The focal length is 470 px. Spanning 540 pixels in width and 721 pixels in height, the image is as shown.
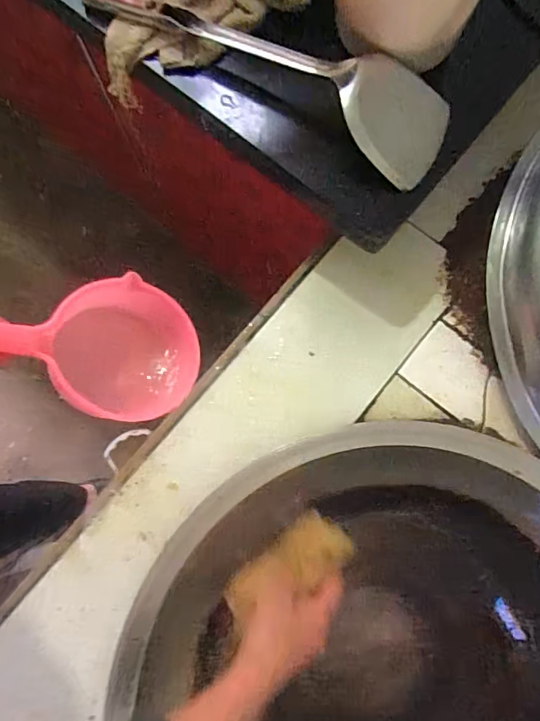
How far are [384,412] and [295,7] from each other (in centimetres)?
42.2

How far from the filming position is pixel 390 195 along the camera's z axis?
46.2 cm

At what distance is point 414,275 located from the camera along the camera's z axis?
535 mm

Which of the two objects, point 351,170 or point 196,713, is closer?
point 196,713

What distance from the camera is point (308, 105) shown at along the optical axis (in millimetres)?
455

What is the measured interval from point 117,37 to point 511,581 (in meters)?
0.716

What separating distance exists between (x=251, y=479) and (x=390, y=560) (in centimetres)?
24.6

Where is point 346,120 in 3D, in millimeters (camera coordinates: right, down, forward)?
(73, -215, 432)

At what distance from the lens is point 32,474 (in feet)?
3.703

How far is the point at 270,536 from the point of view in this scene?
52.7 centimetres

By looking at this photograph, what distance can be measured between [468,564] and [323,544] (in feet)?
0.652

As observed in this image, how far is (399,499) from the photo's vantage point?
21.97 inches

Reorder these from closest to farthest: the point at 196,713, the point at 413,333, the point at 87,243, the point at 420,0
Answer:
the point at 196,713
the point at 420,0
the point at 413,333
the point at 87,243

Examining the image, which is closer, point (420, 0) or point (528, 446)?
point (420, 0)

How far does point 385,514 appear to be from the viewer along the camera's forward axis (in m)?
0.572

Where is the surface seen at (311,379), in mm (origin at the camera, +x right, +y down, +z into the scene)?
(50, 23, 512)

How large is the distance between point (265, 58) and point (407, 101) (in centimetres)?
14.5

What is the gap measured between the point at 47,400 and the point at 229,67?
96.4cm

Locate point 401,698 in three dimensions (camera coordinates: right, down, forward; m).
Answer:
(0.167, 0.420, 0.549)

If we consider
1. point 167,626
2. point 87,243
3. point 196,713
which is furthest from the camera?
point 87,243

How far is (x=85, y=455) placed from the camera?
3.812ft

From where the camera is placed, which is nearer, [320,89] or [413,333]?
[320,89]

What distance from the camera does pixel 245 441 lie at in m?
0.500
